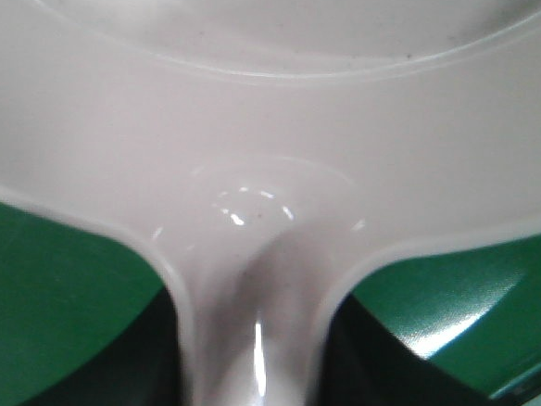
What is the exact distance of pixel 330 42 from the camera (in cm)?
11.8

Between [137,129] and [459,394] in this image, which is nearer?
[459,394]

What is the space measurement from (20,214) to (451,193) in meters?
0.15

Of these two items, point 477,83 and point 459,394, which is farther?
point 477,83

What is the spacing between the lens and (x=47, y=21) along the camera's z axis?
0.11m

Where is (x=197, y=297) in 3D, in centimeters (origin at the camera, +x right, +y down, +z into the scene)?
(-1.6, 2.0, 9.9)

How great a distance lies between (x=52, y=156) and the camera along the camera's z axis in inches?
4.26

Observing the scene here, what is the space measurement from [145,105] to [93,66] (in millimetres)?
16

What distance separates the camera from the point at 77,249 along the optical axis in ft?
0.63

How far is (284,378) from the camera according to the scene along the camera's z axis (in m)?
0.10

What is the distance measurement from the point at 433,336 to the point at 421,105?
135 mm

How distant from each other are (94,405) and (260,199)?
2.48 inches

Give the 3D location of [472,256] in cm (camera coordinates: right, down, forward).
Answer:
(7.9, 2.1, 18.5)

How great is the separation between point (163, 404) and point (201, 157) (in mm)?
62

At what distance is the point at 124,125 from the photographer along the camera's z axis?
114 mm

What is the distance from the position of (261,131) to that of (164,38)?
1.37 inches

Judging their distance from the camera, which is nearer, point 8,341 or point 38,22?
point 38,22

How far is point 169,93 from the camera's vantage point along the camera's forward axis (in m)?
0.12

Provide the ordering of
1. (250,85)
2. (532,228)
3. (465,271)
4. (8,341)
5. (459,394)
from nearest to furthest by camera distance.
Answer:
(459,394) → (250,85) → (532,228) → (465,271) → (8,341)

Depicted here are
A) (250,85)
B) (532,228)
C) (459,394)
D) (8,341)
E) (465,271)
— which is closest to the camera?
(459,394)

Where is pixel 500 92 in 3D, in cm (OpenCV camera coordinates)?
(5.6, -2.7, 11.3)

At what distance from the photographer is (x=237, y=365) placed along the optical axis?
9.7cm

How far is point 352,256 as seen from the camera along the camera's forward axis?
113 mm
